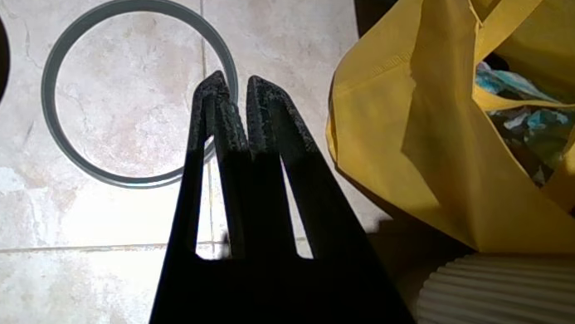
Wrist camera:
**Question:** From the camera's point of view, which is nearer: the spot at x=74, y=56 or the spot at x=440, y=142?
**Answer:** spot at x=440, y=142

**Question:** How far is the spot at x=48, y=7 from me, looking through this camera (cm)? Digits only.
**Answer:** 71.2

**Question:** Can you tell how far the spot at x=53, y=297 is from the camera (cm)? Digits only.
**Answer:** 65.0

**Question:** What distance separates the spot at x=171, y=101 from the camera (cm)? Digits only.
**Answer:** 72.5

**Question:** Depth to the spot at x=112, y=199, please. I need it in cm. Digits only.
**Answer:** 68.6

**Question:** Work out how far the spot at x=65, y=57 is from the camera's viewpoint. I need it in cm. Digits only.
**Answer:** 70.2

